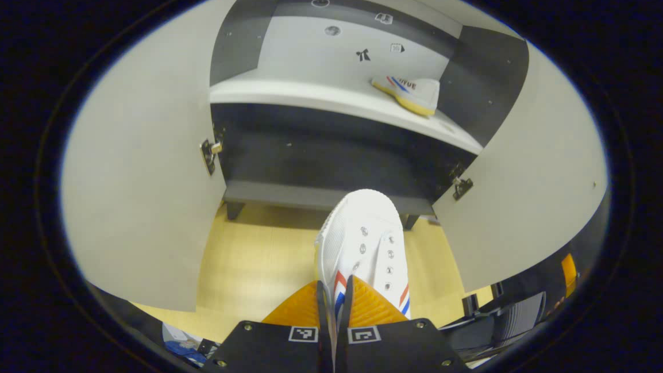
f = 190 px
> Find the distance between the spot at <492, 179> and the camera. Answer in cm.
That's 21.6 cm.
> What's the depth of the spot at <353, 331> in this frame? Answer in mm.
The spot at <353, 331> sits about 61 mm away.
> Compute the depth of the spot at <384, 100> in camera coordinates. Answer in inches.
The spot at <384, 100> sits about 9.2 in away.
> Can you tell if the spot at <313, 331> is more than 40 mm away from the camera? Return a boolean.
true
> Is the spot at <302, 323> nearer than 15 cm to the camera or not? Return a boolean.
true
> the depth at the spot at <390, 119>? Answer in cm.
I'd say 20.0 cm.
